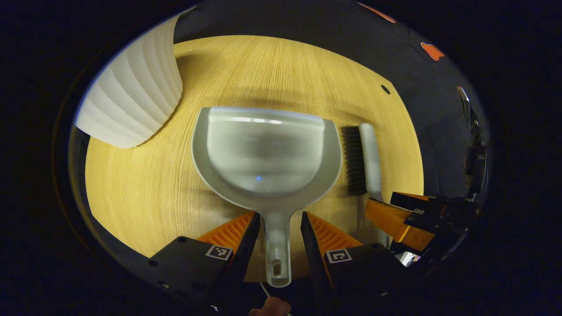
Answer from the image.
nearest pick (the spot at pixel (x=352, y=163), the grey dustpan @ (x=268, y=152)): the grey dustpan @ (x=268, y=152)
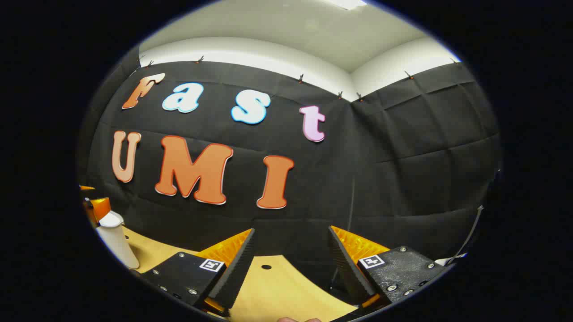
nearest pick (the spot at pixel (x=385, y=81), the spot at pixel (x=233, y=230)): the spot at pixel (x=233, y=230)
